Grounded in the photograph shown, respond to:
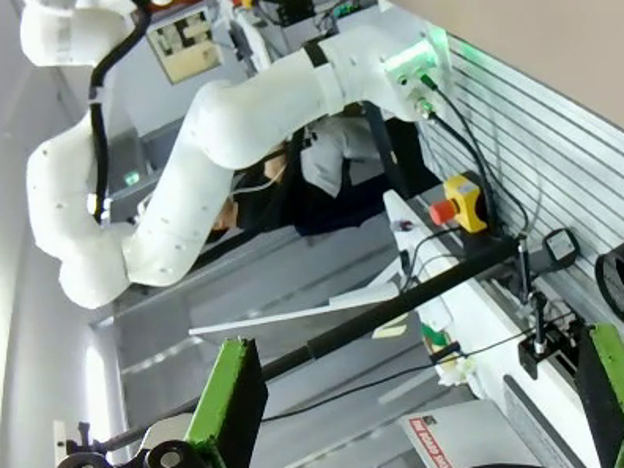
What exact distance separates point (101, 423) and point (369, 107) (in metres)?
2.39

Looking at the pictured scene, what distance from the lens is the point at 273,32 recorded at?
2646mm

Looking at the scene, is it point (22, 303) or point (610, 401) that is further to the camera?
point (22, 303)

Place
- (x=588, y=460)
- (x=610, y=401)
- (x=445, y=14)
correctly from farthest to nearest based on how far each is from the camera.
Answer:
(x=588, y=460) > (x=445, y=14) > (x=610, y=401)

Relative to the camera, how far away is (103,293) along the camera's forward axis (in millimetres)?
918

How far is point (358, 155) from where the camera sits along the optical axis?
3.15m

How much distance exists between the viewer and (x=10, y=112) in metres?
4.02

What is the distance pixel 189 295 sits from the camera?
4142 mm

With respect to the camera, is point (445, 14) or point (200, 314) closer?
point (445, 14)

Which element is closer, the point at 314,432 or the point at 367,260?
the point at 314,432

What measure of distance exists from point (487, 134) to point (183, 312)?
347.1 cm

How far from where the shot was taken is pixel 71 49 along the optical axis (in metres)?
0.89

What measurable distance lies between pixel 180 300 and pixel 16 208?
1.36m

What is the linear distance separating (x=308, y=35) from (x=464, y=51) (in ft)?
6.79

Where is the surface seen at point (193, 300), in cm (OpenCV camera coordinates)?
(-86.9, 48.1, 409.6)

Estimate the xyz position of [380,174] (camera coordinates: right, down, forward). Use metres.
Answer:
(0.397, -0.349, 3.317)

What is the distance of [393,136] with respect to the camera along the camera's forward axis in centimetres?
244.3

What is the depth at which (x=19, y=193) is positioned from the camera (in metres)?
3.73

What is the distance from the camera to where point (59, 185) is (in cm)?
85.3

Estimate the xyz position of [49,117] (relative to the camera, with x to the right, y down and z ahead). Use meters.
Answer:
(-2.447, -1.030, 4.854)

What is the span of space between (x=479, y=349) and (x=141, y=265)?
0.62m

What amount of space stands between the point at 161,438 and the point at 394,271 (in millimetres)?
1243

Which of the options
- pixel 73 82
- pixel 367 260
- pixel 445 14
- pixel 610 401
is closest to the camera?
pixel 610 401
